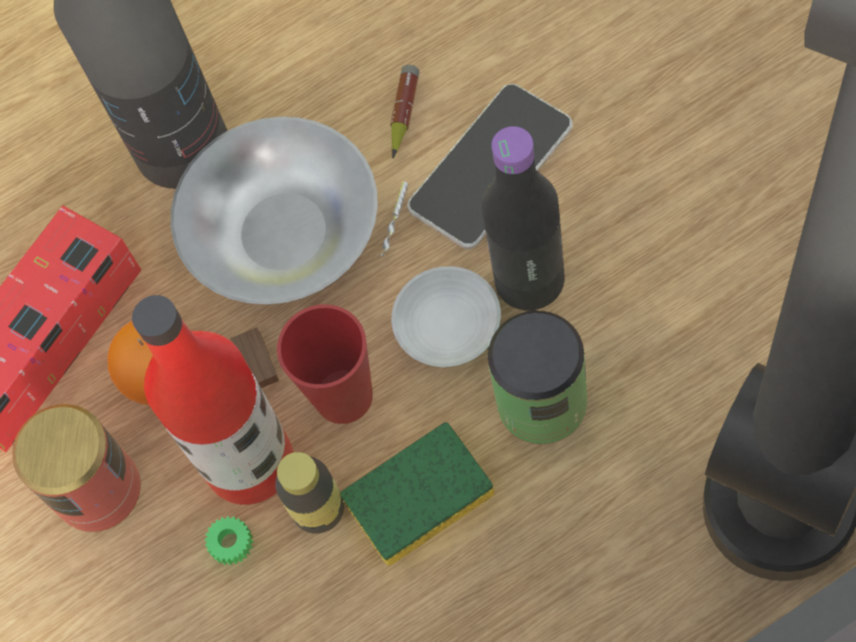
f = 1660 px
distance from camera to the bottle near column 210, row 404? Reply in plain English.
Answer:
I'd estimate 1.18 metres.
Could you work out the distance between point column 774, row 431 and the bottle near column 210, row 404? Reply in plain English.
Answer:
My estimate is 0.39 metres.
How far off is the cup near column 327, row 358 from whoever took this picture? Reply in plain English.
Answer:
Maybe 1.37 metres.
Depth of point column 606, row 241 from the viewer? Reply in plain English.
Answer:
That's 1.42 metres.
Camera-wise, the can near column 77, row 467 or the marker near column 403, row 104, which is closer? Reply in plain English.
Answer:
Pretty sure it's the can.
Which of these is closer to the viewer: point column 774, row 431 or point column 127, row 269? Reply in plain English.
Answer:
Going with point column 774, row 431.
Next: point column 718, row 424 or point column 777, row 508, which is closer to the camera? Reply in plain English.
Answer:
Point column 777, row 508.
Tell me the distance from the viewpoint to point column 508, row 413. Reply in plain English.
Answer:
Somewhere near 1.31 metres.
